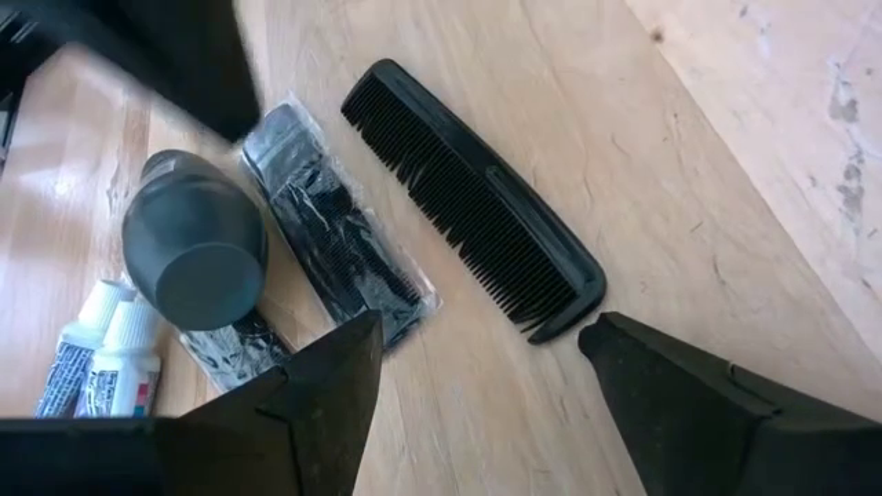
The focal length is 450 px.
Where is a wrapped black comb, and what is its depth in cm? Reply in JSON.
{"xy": [331, 226], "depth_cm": 16.1}
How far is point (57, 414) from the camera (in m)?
0.175
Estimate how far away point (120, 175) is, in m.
0.248
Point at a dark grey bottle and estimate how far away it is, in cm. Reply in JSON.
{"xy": [193, 248], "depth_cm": 13.3}
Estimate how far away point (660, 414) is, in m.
0.078
